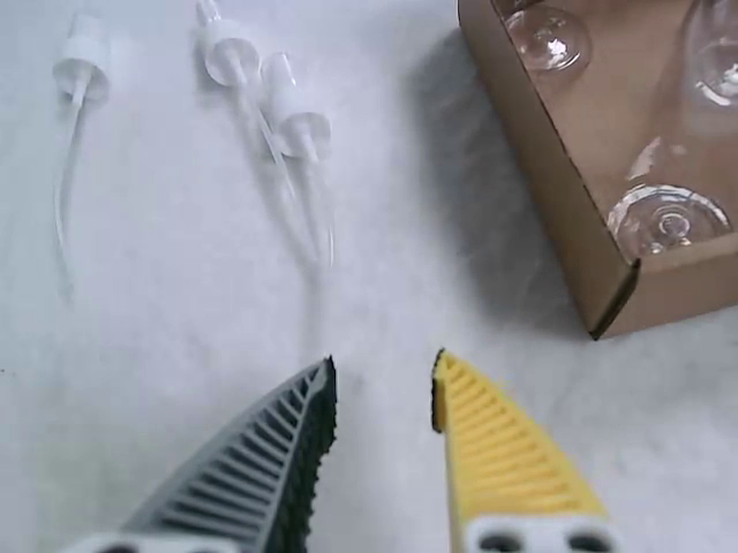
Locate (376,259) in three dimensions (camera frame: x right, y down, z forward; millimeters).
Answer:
(6, -5, 189)

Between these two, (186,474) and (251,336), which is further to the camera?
(251,336)

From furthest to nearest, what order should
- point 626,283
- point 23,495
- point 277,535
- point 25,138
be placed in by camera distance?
point 25,138 → point 23,495 → point 626,283 → point 277,535

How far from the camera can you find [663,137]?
0.189m

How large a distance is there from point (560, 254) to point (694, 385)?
5.6 cm

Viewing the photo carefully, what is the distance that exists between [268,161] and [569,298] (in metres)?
0.125

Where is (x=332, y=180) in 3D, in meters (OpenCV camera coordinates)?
(-0.011, -0.036, 0.204)

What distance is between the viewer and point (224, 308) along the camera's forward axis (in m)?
0.190

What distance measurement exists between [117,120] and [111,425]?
0.430ft

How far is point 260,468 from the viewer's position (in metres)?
0.099

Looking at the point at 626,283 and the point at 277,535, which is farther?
the point at 626,283

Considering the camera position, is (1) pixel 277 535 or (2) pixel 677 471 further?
(2) pixel 677 471

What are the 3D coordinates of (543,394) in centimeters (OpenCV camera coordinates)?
(5.8, 3.8, 16.6)

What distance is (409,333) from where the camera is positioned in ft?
0.583

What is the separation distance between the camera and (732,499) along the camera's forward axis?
0.490 ft

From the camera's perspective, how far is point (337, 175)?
0.672ft

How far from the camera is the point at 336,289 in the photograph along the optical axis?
187 millimetres

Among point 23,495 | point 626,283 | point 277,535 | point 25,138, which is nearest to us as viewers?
point 277,535

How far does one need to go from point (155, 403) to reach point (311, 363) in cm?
5.6

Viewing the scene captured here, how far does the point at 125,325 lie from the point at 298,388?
0.100 metres

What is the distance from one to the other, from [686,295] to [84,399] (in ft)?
0.638

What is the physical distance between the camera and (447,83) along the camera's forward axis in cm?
21.5

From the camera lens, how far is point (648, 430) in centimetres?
15.8
